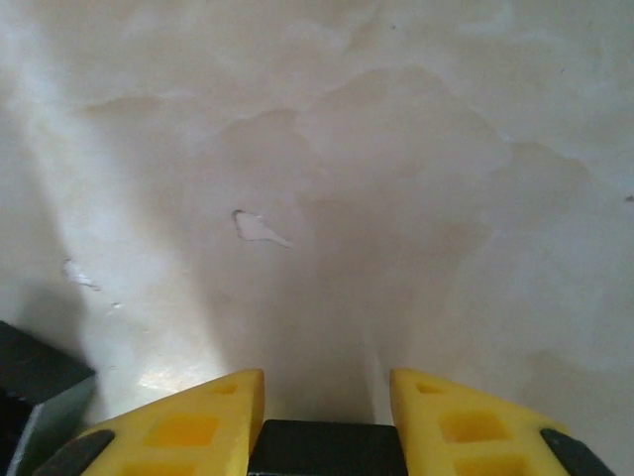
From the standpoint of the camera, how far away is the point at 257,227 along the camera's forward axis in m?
0.099

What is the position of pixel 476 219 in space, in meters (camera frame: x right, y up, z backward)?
(0.038, 0.005, -0.092)

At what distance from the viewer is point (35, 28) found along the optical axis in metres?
0.104

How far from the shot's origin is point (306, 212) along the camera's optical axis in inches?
3.84

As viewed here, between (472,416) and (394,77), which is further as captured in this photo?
(394,77)

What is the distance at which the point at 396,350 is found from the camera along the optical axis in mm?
96

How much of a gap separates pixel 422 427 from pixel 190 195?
76 mm

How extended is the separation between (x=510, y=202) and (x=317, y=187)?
46 millimetres

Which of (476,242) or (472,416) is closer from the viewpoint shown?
(472,416)

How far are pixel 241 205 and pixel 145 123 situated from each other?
0.111 ft

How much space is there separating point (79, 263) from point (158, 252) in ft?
0.077

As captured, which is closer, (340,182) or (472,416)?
(472,416)

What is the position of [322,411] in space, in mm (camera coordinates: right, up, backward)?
(1, -43, -99)

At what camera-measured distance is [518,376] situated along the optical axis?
0.093 m

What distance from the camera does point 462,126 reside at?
9.2 cm

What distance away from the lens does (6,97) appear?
106mm

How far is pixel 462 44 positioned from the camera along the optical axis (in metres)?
0.091

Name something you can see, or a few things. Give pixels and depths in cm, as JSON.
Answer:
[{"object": "black lego", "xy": [322, 449], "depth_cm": 8.0}]
